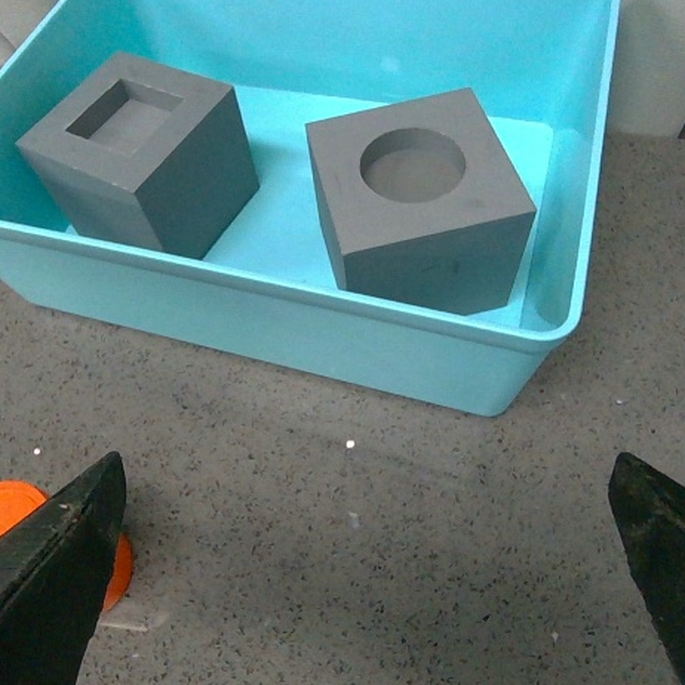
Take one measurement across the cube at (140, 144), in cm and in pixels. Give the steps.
Physical size ~ 11.9 cm
Opposite edges: (84, 80), (220, 234)
Size in pixels = sqrt((220 - 84)**2 + (234 - 80)**2) = 205 px
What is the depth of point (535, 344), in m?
0.21
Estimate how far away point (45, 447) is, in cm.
32.2
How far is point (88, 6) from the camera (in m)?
0.38
